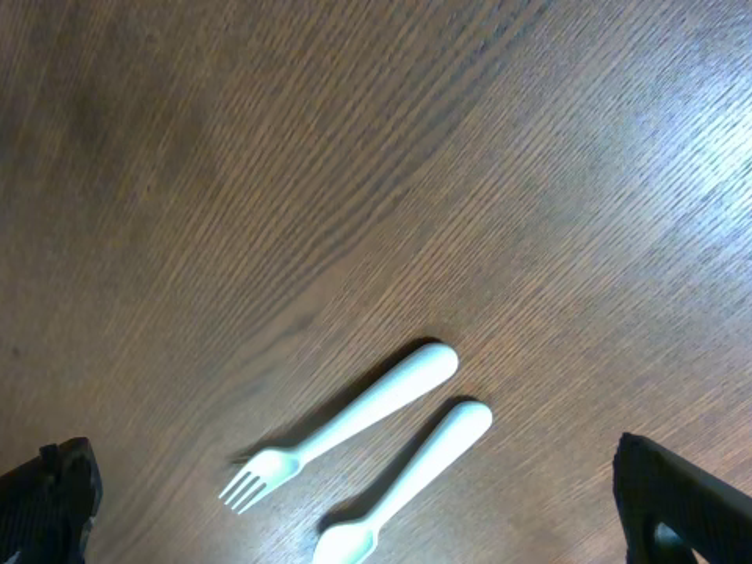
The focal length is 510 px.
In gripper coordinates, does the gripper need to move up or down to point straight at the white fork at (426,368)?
down
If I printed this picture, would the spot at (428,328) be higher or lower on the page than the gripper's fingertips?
higher
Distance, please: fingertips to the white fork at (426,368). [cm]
15.7cm
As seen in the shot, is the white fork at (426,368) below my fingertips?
no
